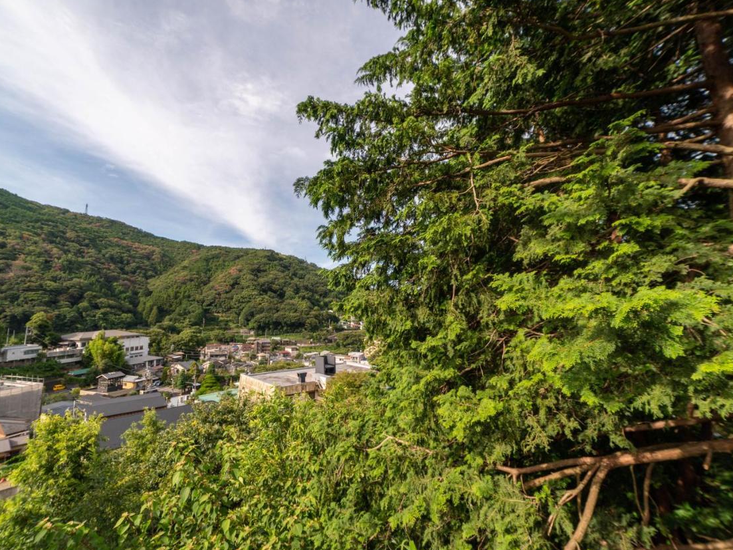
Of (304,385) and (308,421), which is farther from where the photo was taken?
(304,385)

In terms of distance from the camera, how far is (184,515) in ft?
6.52

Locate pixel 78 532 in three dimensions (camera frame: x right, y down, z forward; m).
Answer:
(-1.30, 1.16, 1.21)

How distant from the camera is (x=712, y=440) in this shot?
2.87 metres

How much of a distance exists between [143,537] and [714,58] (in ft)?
20.1

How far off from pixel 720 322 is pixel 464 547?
3.02 metres

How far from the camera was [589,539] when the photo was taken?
10.3ft

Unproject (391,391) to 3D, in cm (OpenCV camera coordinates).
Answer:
(34, 180, 460)

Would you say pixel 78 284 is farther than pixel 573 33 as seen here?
Yes

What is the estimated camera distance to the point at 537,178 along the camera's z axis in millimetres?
3838

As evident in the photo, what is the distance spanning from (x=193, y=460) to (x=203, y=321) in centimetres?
7448

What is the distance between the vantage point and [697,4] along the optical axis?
10.8ft

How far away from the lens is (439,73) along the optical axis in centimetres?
378

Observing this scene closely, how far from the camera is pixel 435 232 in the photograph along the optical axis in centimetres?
343

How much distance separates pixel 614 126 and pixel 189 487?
14.9ft

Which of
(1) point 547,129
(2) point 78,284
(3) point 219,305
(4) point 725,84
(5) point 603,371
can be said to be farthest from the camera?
(3) point 219,305

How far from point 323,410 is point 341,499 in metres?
1.38

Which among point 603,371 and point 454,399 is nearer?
point 603,371

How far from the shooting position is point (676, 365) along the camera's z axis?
2440 mm

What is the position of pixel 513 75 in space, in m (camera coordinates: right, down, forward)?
(1.66, -2.30, 3.60)

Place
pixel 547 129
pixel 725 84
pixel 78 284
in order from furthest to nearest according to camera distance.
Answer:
1. pixel 78 284
2. pixel 547 129
3. pixel 725 84

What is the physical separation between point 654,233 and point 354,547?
440 centimetres

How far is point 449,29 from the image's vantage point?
353 centimetres
